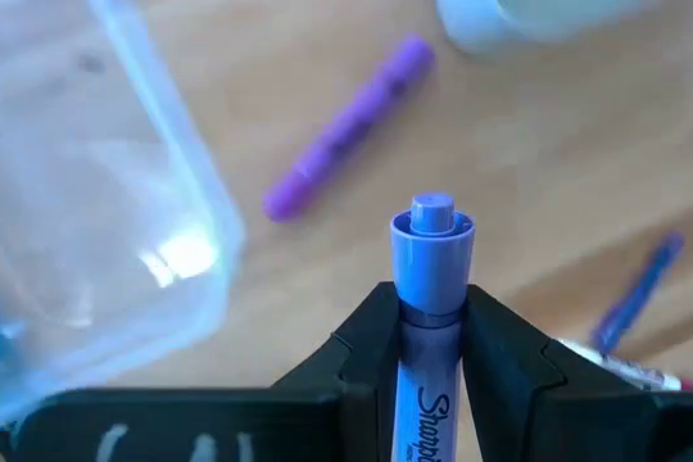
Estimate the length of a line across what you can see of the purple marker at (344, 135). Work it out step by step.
Physical span ≈ 12.5 cm
Edges: (270, 217), (428, 43)
Apparent span = √((428 - 270)² + (217 - 43)²) = 235 px
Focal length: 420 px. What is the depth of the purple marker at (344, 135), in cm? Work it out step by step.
Depth = focal length × physical span / apparent span = 420 × 12.5 / 235 = 22.3 cm
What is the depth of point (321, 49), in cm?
21.7
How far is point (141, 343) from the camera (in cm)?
23.6
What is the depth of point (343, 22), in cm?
21.5
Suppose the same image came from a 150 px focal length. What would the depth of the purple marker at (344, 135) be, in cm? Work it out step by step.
Depth = focal length × physical span / apparent span = 150 × 12.5 / 235 = 8.0 cm
